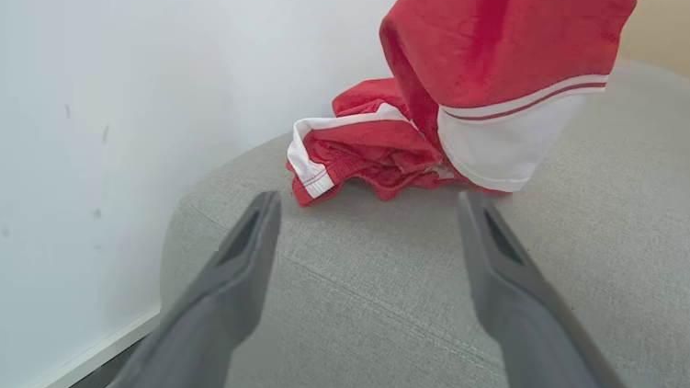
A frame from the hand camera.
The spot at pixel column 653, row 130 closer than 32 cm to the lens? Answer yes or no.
no
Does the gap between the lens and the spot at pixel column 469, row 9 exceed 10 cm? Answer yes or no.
yes
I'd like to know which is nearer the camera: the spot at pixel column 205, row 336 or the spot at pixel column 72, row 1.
the spot at pixel column 205, row 336
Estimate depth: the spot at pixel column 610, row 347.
~30.2 cm
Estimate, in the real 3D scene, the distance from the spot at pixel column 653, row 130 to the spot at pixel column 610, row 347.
~43.1 cm
